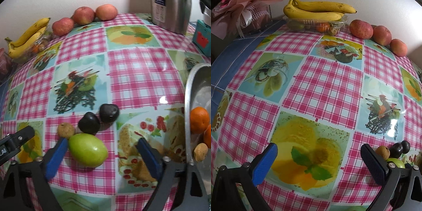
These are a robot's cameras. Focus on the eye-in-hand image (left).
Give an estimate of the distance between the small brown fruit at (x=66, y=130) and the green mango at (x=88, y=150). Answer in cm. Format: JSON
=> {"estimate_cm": 4.6}
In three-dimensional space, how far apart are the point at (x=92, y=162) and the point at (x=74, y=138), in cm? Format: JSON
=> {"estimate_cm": 3.4}
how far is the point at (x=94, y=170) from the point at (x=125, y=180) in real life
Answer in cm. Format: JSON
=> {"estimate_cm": 4.5}
